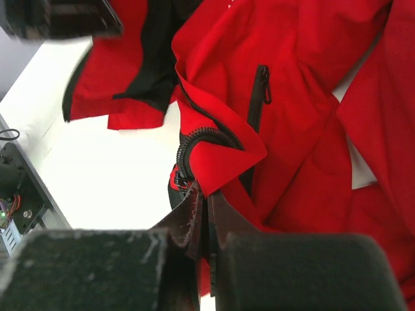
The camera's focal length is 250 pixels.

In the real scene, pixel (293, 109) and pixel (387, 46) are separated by 4 inches, point to point.
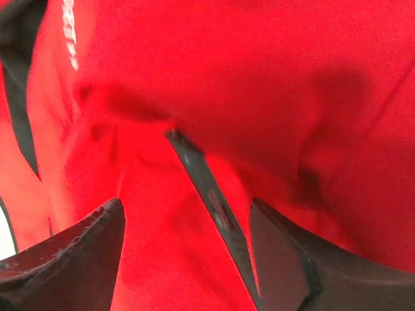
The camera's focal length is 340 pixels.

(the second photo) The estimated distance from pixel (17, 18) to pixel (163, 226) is 6 inches.
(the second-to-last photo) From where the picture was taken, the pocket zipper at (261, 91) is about 11 inches away.
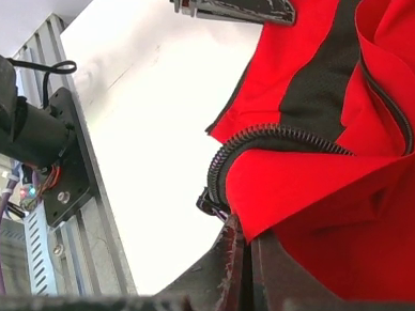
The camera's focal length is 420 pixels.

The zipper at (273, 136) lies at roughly 6 inches from the camera.
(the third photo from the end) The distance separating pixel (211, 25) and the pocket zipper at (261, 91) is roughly 3 inches.
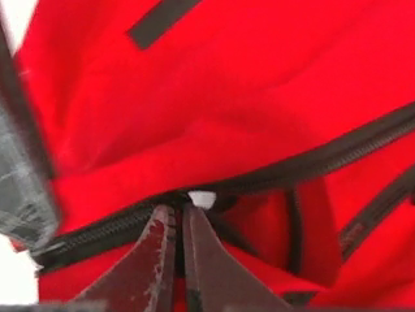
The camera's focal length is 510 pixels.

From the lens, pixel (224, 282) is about 3 inches away.
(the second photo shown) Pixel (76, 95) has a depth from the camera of 7 inches.
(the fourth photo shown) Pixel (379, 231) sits 11 inches from the camera.
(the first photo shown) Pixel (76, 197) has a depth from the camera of 15 inches.
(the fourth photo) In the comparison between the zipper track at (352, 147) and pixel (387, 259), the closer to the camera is the zipper track at (352, 147).
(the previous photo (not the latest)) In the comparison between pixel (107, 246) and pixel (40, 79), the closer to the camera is pixel (107, 246).
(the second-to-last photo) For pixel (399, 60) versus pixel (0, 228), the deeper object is pixel (0, 228).
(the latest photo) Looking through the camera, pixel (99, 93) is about 11 inches away.
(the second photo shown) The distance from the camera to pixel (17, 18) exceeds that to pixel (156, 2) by 2 inches.
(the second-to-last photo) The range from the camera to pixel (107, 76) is 21 inches.
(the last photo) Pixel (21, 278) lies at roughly 11 inches from the camera.
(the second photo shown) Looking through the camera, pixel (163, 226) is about 8 inches away.
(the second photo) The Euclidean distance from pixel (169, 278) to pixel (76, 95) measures 5 inches.
